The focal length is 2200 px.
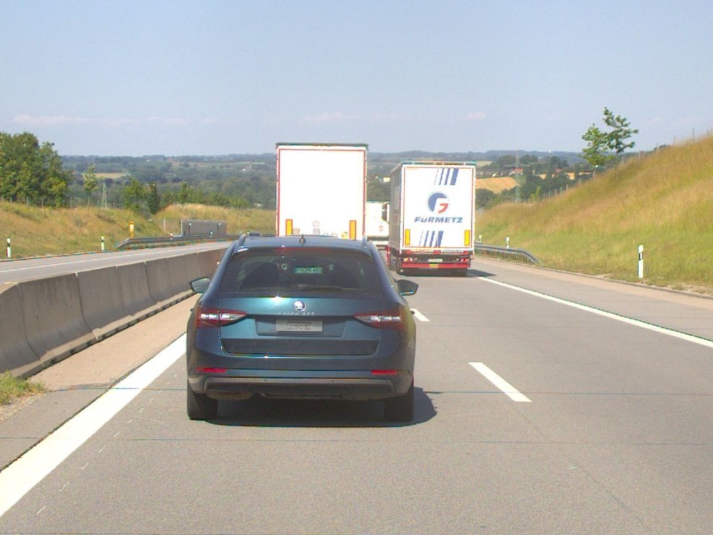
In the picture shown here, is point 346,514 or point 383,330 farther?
point 383,330

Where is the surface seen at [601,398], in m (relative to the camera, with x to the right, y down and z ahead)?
(2.22, 1.18, 19.95)

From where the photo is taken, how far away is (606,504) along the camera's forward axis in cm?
1237

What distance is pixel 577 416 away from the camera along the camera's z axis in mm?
18247

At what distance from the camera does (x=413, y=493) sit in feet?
41.7

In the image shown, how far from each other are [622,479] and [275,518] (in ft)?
9.47

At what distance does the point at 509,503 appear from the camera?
40.5 ft

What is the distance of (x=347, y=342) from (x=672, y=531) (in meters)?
4.23

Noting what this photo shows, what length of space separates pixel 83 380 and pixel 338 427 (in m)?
6.10

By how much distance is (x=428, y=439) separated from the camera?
632 inches

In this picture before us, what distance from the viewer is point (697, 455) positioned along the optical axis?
49.5ft

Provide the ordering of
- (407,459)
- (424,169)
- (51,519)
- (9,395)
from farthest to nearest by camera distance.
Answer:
(424,169), (9,395), (407,459), (51,519)

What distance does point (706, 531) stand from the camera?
11.3 m

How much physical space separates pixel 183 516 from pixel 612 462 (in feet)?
13.3

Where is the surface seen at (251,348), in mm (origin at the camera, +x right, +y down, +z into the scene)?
(-723, 559, 15168)

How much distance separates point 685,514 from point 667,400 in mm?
8282

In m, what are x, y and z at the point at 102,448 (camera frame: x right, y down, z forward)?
(-1.74, 1.24, 15.06)

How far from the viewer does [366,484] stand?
13.2 metres

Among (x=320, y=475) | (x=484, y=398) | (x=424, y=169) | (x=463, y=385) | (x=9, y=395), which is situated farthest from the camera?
(x=424, y=169)

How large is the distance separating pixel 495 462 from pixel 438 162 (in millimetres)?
60495

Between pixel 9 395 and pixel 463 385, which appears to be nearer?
pixel 9 395

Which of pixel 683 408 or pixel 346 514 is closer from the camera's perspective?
pixel 346 514

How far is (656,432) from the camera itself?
55.4 ft
